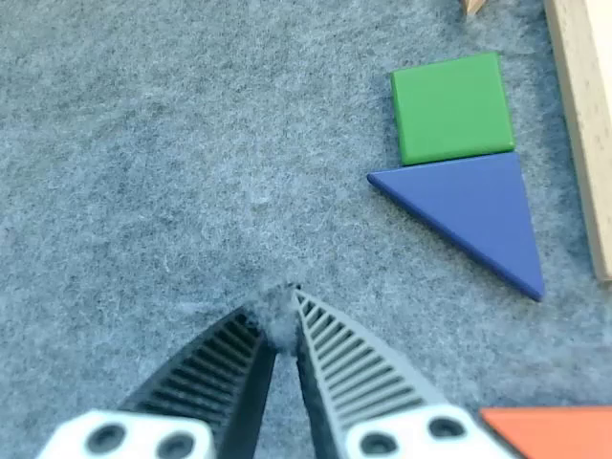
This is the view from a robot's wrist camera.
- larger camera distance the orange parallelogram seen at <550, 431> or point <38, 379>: Point <38, 379>
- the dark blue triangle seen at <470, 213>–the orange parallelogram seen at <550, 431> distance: 64 millimetres
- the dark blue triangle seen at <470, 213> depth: 133 millimetres
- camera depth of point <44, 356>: 171 millimetres
